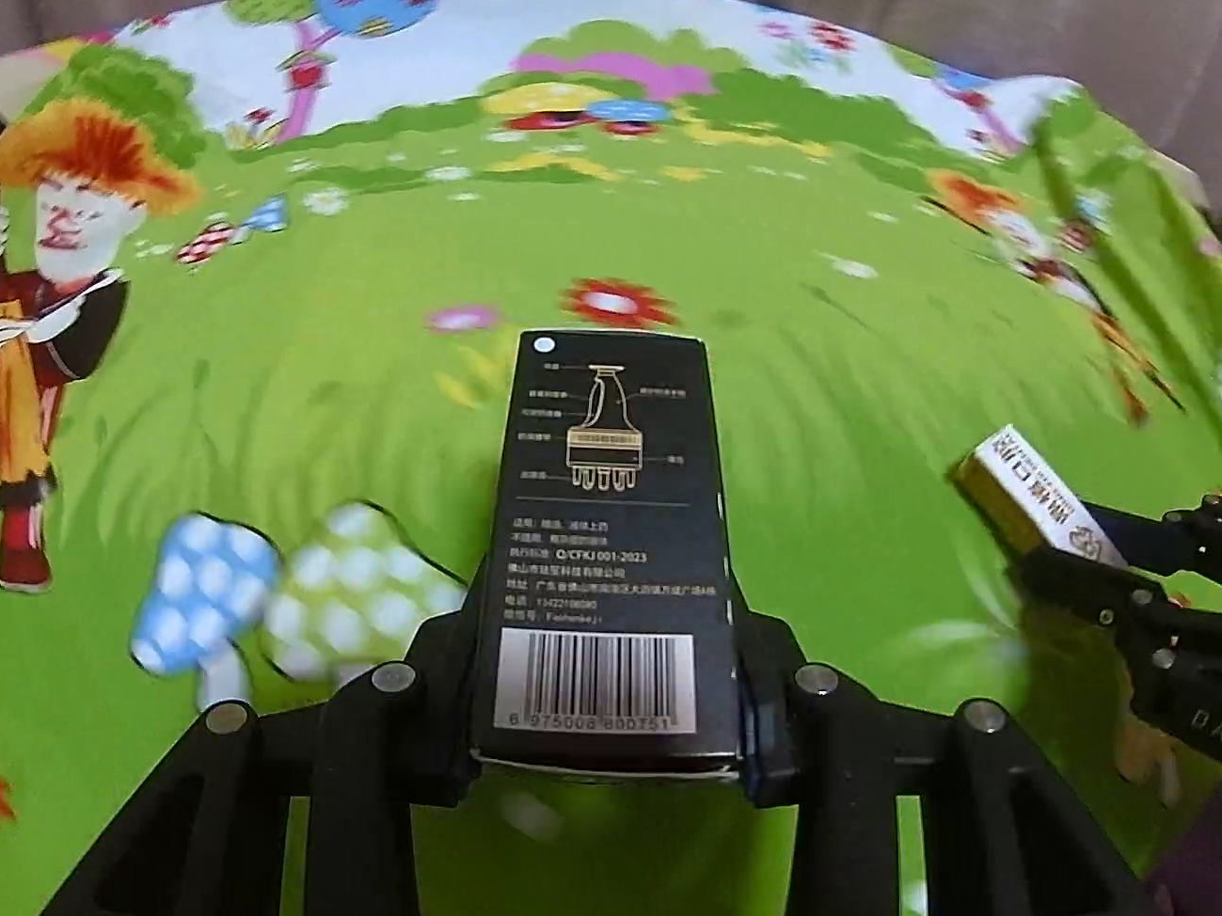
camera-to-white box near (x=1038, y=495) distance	15.7cm
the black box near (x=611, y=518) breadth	3.7cm
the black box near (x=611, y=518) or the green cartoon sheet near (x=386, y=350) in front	The black box
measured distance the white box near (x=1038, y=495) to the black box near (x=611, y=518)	16.3cm
